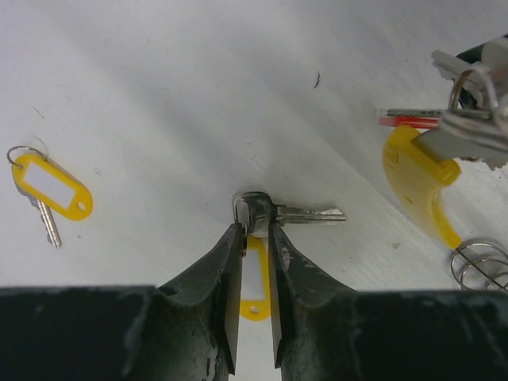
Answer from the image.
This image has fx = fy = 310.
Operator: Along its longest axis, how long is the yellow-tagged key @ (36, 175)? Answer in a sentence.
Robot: A ruler laid along the yellow-tagged key @ (36, 175) would read about 5.1 centimetres.
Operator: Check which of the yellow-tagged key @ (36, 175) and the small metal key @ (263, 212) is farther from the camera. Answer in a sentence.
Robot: Of the yellow-tagged key @ (36, 175) and the small metal key @ (263, 212), the one with the larger depth is the yellow-tagged key.
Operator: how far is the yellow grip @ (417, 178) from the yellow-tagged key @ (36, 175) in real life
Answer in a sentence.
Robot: From the yellow-tagged key @ (36, 175) to the yellow grip @ (417, 178) it is 18.6 centimetres.
